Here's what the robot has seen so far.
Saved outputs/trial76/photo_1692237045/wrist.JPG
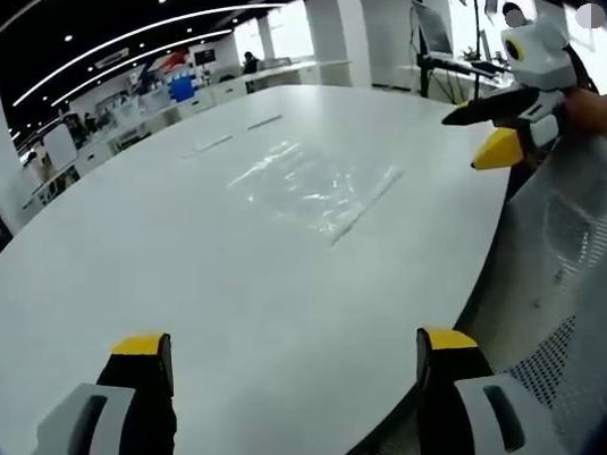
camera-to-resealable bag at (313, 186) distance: 323 millimeters
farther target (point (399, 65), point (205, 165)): point (399, 65)
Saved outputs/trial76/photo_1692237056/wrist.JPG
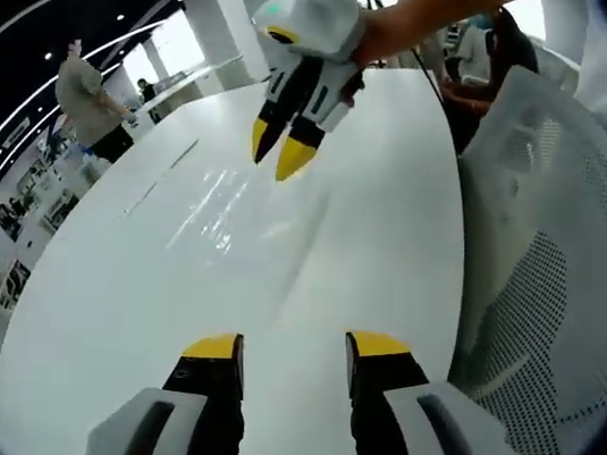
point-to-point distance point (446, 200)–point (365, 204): 99 millimeters
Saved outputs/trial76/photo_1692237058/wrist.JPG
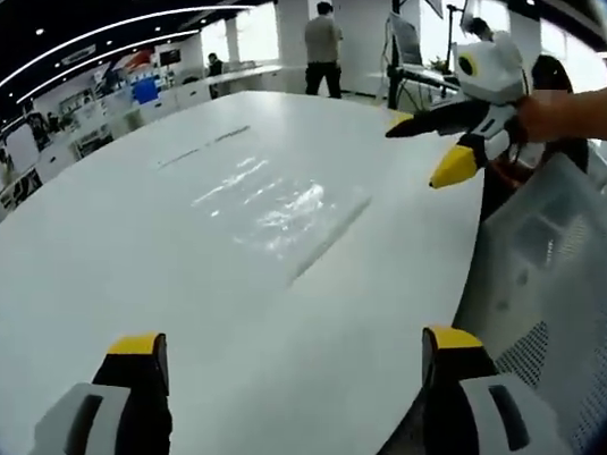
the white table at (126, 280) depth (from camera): 228 millimeters
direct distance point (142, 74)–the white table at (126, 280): 6050 millimeters
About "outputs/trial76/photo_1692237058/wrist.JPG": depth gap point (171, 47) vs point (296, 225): 3727 millimeters
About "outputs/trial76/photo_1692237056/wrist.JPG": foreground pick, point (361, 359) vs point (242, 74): point (361, 359)
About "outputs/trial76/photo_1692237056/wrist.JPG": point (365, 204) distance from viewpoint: 273 millimeters
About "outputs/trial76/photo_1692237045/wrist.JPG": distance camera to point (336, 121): 528 millimeters
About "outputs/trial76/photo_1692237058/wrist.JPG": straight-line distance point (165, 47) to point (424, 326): 6842 millimeters
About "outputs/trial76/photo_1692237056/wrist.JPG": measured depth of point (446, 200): 245 millimeters
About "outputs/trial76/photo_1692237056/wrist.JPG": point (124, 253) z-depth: 337 millimeters
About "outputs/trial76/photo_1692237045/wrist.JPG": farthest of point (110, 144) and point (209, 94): point (209, 94)
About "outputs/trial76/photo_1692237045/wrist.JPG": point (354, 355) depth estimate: 152 millimeters
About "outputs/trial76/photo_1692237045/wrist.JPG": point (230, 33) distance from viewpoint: 4505 millimeters
